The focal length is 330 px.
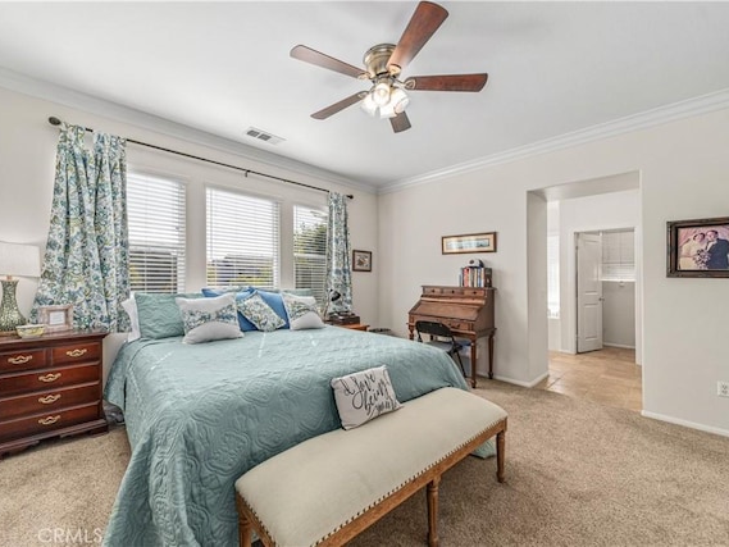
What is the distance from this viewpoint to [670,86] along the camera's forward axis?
99.6 inches

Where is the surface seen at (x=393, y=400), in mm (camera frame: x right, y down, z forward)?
(160, 698, 1822)

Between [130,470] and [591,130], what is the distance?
427 cm

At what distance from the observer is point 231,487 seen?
4.36 feet

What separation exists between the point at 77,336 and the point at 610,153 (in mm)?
4746

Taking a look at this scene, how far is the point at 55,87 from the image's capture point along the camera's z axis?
2.55 m

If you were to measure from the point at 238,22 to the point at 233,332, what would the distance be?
6.94 ft

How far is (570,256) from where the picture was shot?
211 inches

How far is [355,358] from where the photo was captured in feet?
6.71

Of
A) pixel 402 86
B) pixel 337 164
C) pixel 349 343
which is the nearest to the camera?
pixel 402 86

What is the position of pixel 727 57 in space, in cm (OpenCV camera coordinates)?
(238, -142, 220)

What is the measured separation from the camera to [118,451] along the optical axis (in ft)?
7.32

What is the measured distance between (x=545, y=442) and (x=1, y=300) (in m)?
4.08

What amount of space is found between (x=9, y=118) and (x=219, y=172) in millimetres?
1568

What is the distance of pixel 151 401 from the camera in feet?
5.14

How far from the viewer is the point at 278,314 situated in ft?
10.8

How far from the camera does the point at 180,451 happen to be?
1.24 m

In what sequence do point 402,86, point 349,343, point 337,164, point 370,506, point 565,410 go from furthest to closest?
point 337,164
point 565,410
point 349,343
point 402,86
point 370,506

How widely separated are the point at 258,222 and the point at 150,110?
4.79ft

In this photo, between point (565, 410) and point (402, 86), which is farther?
point (565, 410)

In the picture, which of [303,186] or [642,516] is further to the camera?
[303,186]

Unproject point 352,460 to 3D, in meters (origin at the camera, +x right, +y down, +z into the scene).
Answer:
(-0.05, 0.76, 1.34)

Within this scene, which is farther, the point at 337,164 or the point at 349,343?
the point at 337,164
